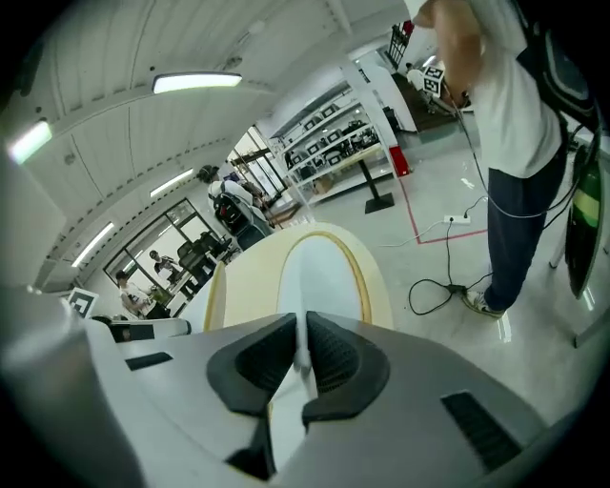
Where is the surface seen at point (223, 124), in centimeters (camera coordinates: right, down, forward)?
(-187.8, -274.8, 257.2)

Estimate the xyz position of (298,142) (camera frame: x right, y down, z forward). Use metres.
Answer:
(-0.098, -1.999, 2.580)

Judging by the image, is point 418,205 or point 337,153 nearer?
point 418,205

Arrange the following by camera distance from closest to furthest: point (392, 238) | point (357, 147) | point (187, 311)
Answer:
point (187, 311)
point (392, 238)
point (357, 147)

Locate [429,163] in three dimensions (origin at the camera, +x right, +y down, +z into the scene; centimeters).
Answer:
(220.3, -137.0, 187.0)

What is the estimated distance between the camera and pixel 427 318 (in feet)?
2.079

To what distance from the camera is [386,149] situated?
1926 mm

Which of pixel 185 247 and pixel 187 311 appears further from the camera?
pixel 185 247

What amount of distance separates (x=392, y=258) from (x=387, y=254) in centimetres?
7.3

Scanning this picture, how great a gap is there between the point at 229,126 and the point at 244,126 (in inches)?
17.16

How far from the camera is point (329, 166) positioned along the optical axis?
269.6cm

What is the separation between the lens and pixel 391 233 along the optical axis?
4.413 feet

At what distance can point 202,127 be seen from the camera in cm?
214.2

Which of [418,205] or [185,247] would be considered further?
[185,247]

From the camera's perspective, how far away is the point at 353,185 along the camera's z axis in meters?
2.606

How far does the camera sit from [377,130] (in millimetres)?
1809

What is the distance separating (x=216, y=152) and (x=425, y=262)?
5.157 m

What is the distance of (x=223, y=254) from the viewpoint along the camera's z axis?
405.7 cm

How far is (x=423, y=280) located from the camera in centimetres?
81.5

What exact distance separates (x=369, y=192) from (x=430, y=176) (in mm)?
1017

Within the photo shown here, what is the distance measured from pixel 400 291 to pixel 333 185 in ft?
9.245

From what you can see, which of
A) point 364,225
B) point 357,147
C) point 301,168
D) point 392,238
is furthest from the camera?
point 301,168

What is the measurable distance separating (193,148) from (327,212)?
3490 mm
